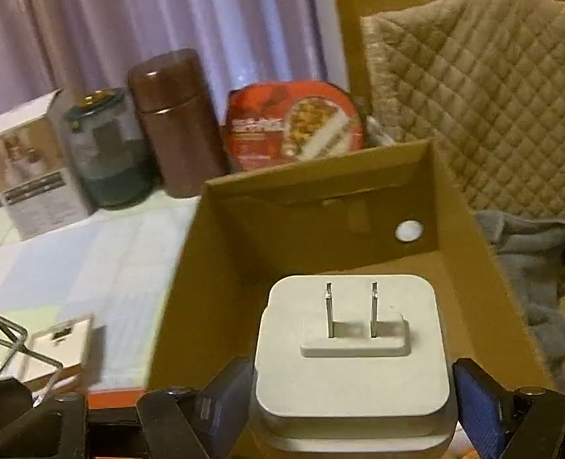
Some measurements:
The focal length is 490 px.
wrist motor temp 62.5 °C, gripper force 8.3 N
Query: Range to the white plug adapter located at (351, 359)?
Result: Around 0.123 m.
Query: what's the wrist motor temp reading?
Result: 62.5 °C
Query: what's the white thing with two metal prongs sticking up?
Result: a plug adapter
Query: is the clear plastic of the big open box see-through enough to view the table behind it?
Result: no, the box is cardboard, not clear plastic
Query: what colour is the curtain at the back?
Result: The curtain is a pale purple.
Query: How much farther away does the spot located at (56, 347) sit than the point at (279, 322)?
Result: Around 0.348 m.
